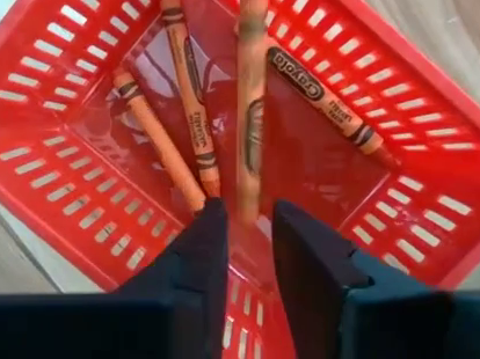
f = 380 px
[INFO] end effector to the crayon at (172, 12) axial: 3 inches
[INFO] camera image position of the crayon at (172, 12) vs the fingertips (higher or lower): higher
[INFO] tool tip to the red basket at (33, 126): 4 inches
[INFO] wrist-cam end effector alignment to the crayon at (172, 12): left 1 inch, up 2 inches
